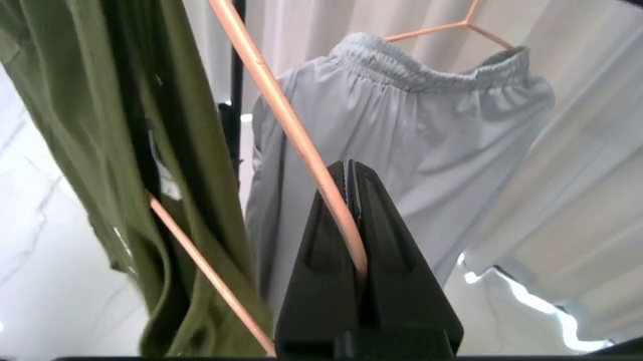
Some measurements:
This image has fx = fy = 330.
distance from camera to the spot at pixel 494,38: 0.90 m
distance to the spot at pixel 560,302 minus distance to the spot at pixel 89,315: 0.32 m
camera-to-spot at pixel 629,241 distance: 1.01 m
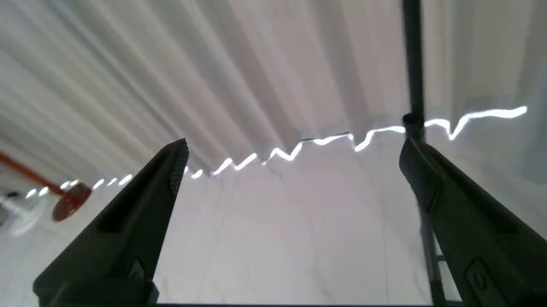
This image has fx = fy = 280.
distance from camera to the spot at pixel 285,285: 1.11 m
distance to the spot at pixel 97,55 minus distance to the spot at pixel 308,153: -0.31 m
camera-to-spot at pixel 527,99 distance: 1.14 m
